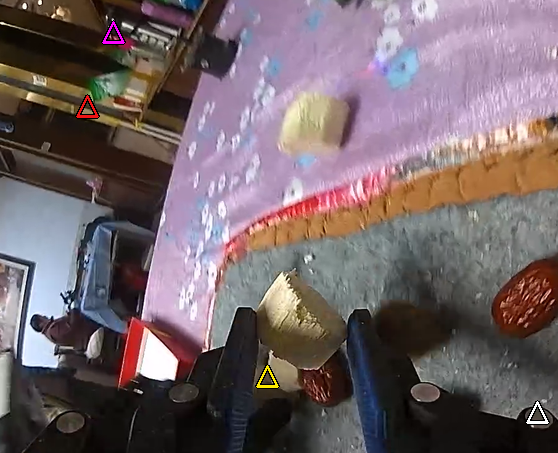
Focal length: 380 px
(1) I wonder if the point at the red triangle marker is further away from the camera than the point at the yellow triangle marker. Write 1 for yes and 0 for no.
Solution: 1
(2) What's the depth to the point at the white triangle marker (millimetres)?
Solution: approx. 63 mm
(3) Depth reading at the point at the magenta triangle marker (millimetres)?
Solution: approx. 1718 mm
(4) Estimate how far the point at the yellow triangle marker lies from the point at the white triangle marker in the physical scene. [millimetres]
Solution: approx. 147 mm
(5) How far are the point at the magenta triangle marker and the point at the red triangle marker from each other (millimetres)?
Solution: approx. 605 mm
